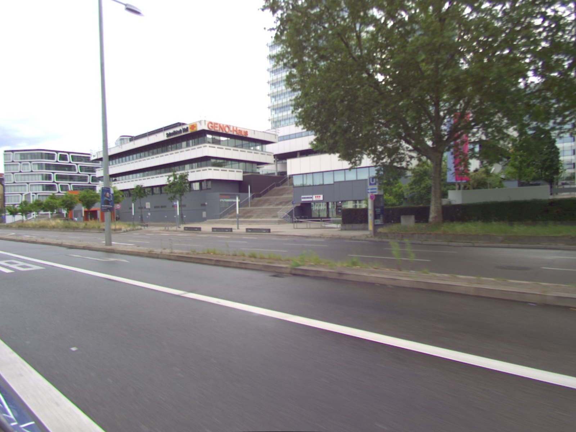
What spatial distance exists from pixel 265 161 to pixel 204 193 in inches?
564

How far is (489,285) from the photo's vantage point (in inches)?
263

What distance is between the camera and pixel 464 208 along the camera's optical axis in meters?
24.4

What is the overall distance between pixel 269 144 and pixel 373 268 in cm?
6728

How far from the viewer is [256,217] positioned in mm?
56829

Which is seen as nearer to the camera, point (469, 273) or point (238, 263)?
point (469, 273)

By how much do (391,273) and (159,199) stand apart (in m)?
74.8

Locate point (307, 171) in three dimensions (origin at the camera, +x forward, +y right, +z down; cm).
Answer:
(5179, 282, -623)

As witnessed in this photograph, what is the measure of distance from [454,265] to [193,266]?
802 centimetres

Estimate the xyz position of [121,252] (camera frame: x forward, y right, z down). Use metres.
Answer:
(15.26, -7.12, 1.53)

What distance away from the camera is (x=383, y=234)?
21.4 m

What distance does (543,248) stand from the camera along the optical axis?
591 inches

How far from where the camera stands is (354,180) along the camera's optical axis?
47720mm

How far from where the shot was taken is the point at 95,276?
9.57 metres

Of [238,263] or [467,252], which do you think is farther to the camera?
[467,252]

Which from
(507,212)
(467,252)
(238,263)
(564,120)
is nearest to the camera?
(238,263)

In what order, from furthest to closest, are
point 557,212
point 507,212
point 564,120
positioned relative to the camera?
point 507,212, point 557,212, point 564,120

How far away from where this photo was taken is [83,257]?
14.5 meters

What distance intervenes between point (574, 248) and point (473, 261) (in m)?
5.66

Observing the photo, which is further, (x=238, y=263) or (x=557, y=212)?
(x=557, y=212)

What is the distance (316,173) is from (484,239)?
34.9 m

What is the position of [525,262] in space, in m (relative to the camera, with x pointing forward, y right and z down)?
(11.23, 7.35, 1.38)

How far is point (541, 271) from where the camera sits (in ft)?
30.6
